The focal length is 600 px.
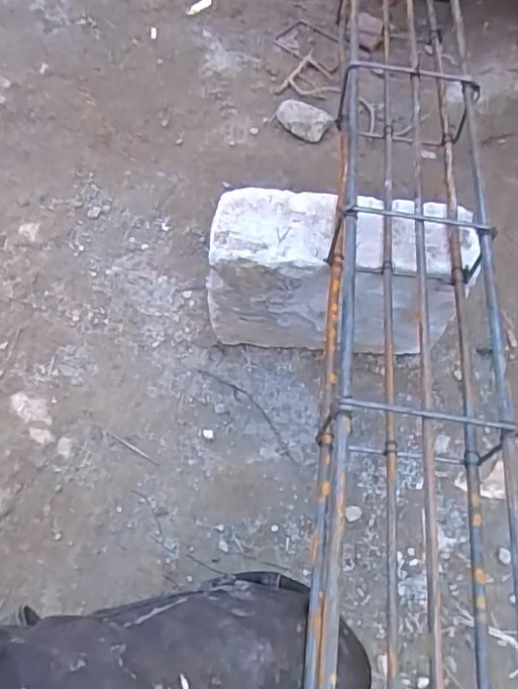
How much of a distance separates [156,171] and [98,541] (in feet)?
1.968

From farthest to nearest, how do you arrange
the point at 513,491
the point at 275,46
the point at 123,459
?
the point at 275,46, the point at 123,459, the point at 513,491

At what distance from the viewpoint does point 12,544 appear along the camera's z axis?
67.0 centimetres

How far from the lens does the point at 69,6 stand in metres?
1.271

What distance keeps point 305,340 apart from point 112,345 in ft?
0.851

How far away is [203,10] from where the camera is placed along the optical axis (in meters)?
1.252

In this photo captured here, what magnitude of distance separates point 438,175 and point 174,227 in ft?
1.539

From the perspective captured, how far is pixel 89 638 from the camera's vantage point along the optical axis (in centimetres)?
40.5

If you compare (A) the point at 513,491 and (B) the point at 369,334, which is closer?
(A) the point at 513,491

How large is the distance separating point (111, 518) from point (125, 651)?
30.1cm

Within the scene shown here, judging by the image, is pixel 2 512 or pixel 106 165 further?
pixel 106 165

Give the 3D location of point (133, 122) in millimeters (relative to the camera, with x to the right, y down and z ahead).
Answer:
(-222, -393, 1064)

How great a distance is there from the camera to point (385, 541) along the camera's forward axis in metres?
0.695

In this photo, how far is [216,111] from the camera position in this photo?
1106 mm

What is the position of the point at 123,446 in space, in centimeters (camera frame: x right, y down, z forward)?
(-16.2, 12.2, 72.9)

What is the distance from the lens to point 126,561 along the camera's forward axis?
2.189 feet

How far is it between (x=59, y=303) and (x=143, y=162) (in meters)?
0.311

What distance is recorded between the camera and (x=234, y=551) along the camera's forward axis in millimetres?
677

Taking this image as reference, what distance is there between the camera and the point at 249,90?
1129mm

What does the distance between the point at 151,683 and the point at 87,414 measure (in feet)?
1.358

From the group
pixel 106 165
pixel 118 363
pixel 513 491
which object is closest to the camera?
pixel 513 491

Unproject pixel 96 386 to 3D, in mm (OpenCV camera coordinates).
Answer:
(-208, 54, 776)

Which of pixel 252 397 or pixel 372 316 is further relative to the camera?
pixel 252 397
